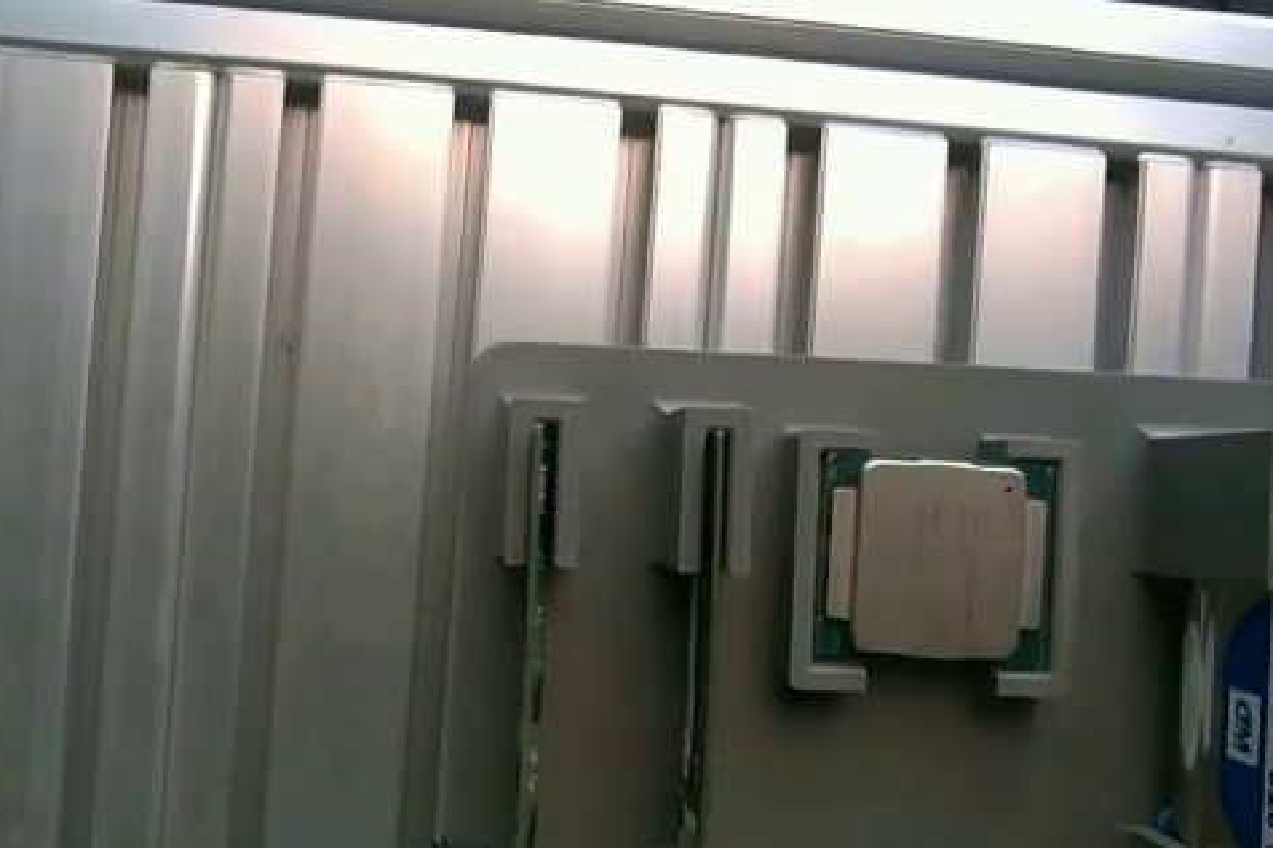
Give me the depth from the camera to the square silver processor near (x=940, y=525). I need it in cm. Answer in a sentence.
From the viewpoint of this photo, the square silver processor near (x=940, y=525) is 23.0 cm away.
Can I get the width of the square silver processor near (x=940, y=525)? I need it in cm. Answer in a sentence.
The width of the square silver processor near (x=940, y=525) is 3.9 cm.
